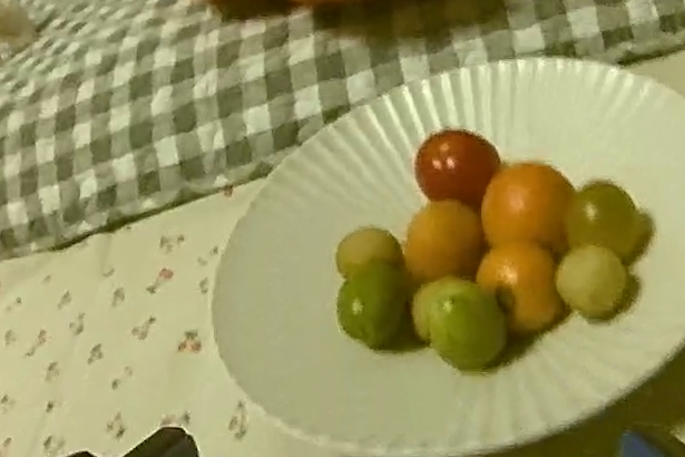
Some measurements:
### Suppose the image is mirrored so that its top and bottom trade places. Is the red tomato seen at (x=456, y=166) then on the left or right side?
Right

### Which side of the image is free of the red tomato seen at (x=456, y=166), left or right?
Left

